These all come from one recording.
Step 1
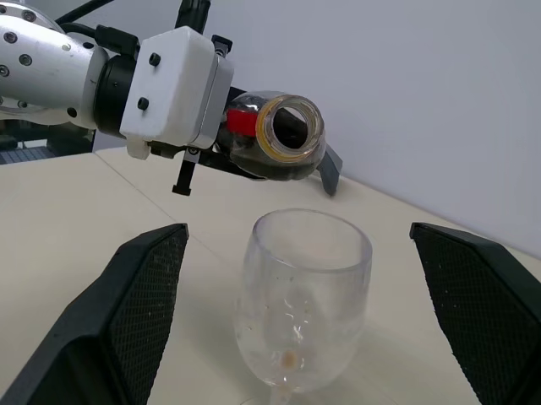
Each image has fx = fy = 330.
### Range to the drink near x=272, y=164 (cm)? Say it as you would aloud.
Sixteen centimetres.

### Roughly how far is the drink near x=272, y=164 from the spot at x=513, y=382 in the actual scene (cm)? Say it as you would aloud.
Twelve centimetres.

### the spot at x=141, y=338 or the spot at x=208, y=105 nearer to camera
The spot at x=141, y=338.

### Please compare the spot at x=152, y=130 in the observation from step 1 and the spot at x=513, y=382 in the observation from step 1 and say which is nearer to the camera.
The spot at x=513, y=382 in the observation from step 1.

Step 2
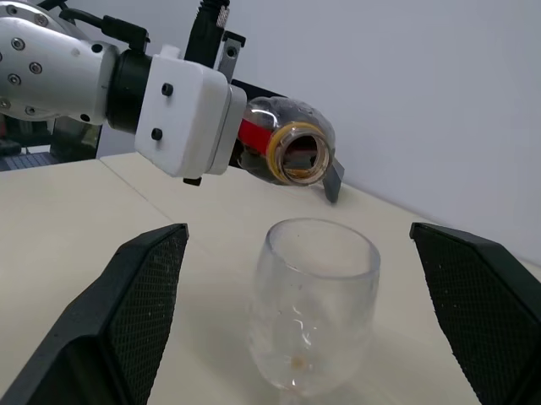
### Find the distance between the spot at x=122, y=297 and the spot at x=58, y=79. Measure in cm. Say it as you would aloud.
Sixteen centimetres.

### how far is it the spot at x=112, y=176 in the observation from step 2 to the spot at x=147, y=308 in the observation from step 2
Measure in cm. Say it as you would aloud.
Fifty-nine centimetres.

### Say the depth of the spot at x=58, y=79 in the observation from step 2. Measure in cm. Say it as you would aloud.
Seventeen centimetres.

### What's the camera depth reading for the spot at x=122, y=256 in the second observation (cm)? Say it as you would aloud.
Seven centimetres.

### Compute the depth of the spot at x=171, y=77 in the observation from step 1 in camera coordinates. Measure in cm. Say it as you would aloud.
Fourteen centimetres.

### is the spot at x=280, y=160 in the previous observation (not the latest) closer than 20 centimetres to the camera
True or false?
True.

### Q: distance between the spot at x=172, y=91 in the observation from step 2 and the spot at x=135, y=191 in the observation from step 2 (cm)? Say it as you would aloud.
Forty-five centimetres.

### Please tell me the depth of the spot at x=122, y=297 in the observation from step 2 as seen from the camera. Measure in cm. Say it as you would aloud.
Six centimetres.

